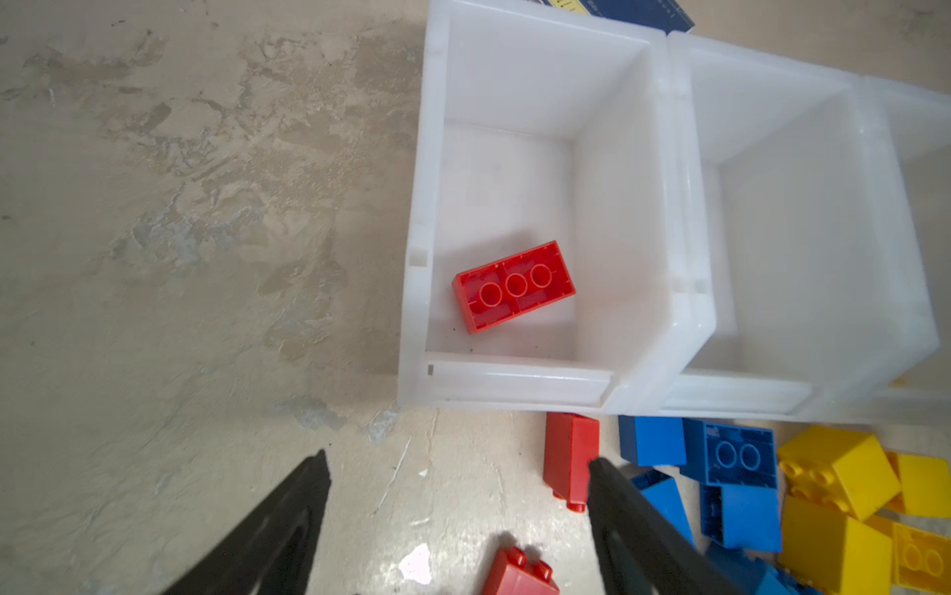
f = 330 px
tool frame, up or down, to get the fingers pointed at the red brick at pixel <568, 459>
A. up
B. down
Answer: B
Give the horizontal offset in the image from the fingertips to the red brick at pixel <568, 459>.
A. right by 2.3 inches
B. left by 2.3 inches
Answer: A
